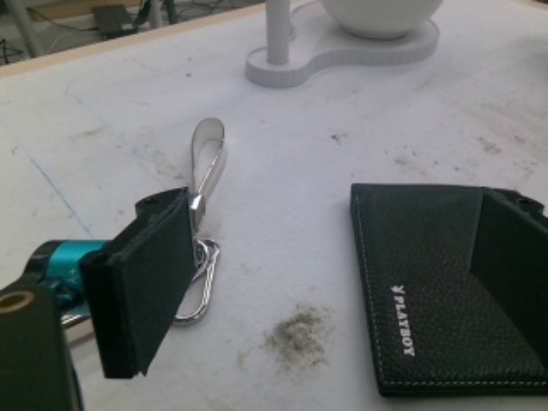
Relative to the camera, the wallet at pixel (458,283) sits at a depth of 0.17 meters.
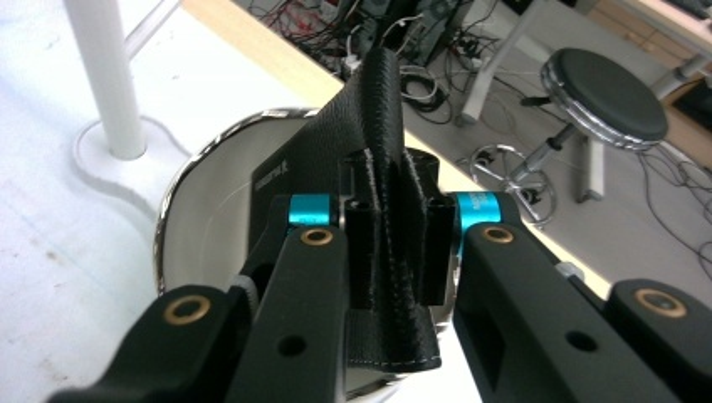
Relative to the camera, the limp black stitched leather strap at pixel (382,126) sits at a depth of 0.11 meters.
